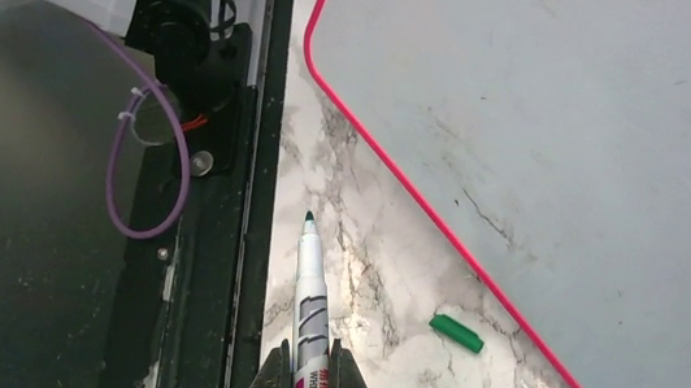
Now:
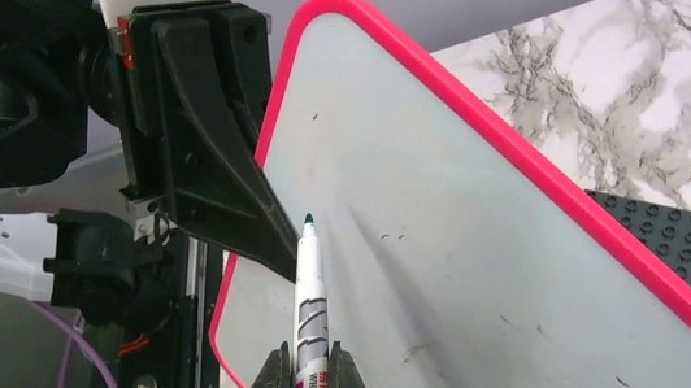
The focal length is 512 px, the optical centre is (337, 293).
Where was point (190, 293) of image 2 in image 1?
[251, 84]
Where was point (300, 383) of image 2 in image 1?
moved
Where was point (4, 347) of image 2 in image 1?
[50, 134]
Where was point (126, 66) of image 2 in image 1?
out of view
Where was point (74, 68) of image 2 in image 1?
out of view
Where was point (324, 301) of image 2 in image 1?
moved
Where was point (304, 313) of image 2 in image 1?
moved
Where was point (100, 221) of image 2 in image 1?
out of view
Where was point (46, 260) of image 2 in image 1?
out of view
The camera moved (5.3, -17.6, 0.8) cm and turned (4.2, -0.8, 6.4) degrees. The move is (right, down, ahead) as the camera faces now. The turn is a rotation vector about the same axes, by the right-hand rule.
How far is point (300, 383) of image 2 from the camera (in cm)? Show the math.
In image 1: it moved, so can't triangulate
Depth ~ 12.7 cm
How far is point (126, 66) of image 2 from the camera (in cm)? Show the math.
In image 1: out of view, so can't triangulate
Depth ~ 21.5 cm
